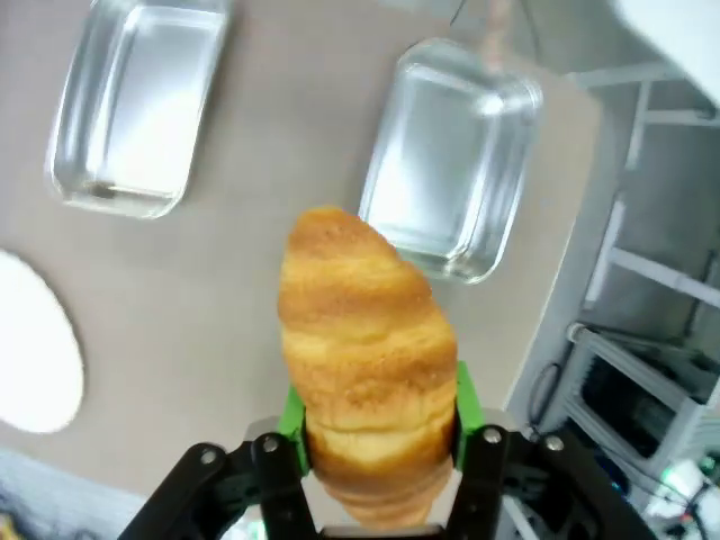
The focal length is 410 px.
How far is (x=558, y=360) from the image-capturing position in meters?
1.509

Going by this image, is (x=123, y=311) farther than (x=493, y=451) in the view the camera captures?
Yes

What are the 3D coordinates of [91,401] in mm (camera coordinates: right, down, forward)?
(-307, 140, 377)

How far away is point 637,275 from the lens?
1439mm

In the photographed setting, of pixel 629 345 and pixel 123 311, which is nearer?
pixel 123 311

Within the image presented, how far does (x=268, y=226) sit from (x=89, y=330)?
22.3cm

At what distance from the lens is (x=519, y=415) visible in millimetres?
1561

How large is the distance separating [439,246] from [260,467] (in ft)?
1.032

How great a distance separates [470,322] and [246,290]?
229 millimetres

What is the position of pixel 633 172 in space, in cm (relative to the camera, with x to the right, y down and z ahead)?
(107.2, -41.5, 130.0)

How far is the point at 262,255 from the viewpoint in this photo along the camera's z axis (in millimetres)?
361

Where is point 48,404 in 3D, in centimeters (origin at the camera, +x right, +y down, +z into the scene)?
(-36.6, 14.8, 35.8)

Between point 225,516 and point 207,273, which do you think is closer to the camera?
point 225,516

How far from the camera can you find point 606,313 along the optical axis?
1479 millimetres

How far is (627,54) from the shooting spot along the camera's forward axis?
120.7 centimetres

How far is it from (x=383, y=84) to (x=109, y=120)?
0.251 meters

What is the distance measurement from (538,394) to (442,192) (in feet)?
4.813

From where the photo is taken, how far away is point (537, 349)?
58.01 inches

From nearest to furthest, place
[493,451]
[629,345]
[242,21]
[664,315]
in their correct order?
[493,451] < [242,21] < [629,345] < [664,315]

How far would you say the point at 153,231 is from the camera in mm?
338

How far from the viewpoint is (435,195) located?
369mm

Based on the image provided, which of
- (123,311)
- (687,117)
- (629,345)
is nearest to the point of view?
(123,311)

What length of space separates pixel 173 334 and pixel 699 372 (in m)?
1.749
